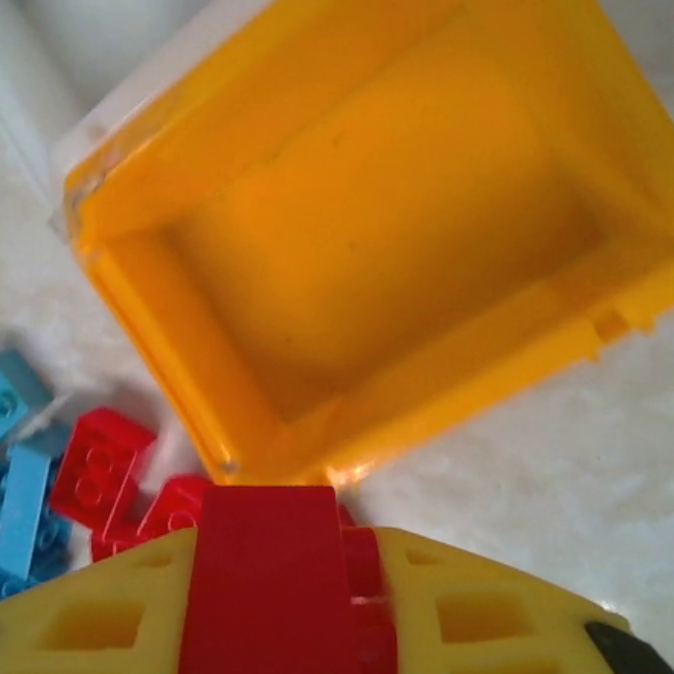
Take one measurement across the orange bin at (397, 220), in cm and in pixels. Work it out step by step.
Physical size ≈ 17.6 cm
Edge pixels: (134, 344), (623, 42)
Apparent size = √((623 − 134)² + (344 − 42)²) = 575 px
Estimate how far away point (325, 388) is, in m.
0.25
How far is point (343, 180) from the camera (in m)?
0.23
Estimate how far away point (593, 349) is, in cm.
14.8
